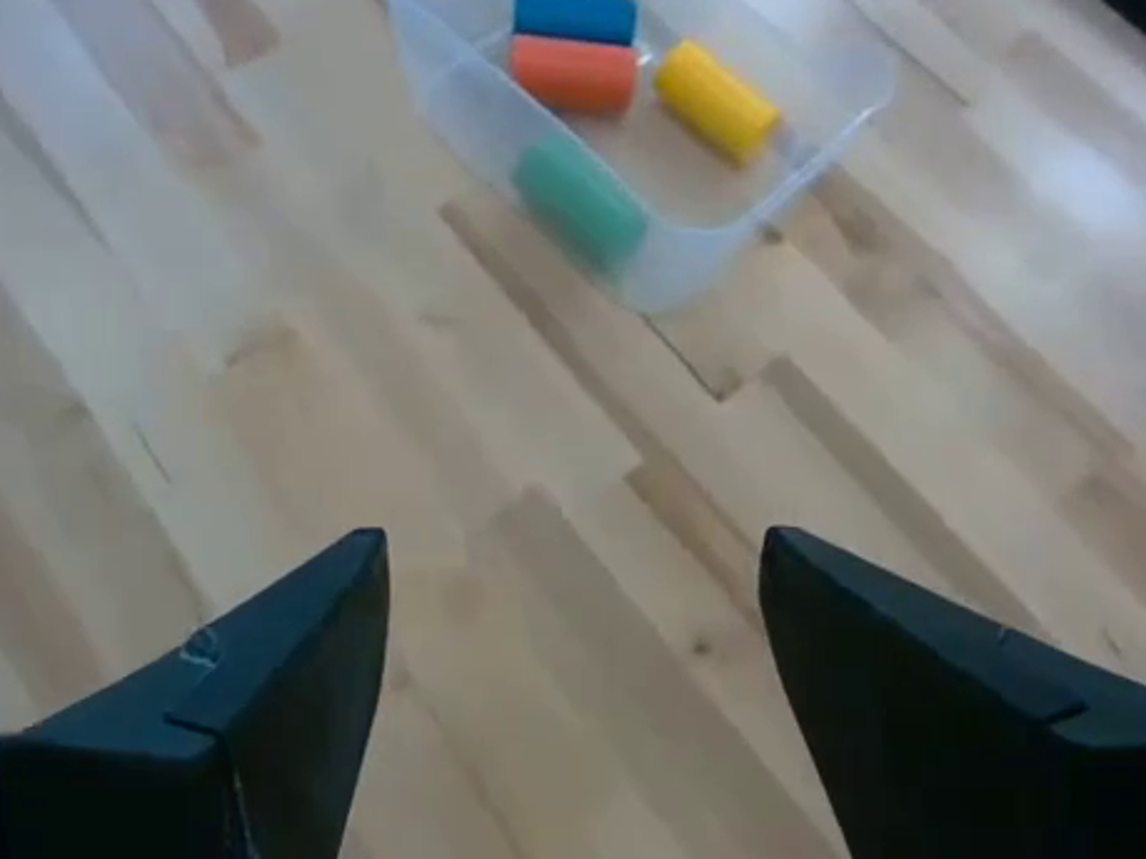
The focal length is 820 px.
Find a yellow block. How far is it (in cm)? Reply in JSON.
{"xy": [707, 96], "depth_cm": 38.9}
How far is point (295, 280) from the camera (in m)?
0.372
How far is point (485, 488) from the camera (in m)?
0.346
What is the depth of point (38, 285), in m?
0.361
